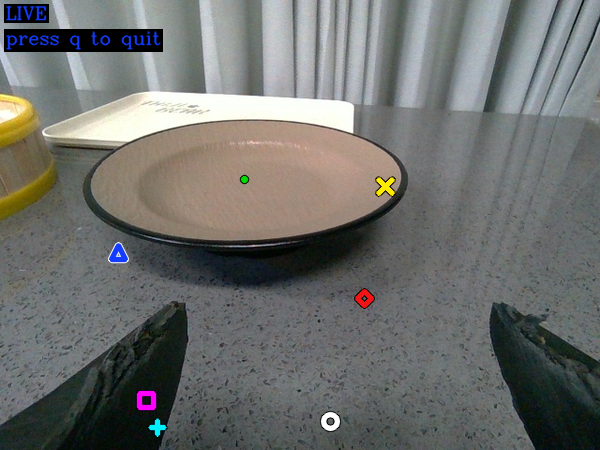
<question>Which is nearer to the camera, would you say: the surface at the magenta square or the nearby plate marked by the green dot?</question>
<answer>the surface at the magenta square</answer>
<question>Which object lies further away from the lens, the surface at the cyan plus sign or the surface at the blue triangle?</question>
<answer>the surface at the blue triangle</answer>
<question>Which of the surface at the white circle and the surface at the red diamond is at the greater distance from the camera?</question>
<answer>the surface at the red diamond</answer>
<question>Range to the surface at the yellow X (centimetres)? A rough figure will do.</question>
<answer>25 cm</answer>
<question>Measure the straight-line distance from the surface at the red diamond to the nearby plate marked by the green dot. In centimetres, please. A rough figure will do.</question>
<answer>15 cm</answer>
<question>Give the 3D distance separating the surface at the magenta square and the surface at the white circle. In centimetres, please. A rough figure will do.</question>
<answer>10 cm</answer>
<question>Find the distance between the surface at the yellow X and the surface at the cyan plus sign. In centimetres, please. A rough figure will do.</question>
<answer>20 cm</answer>
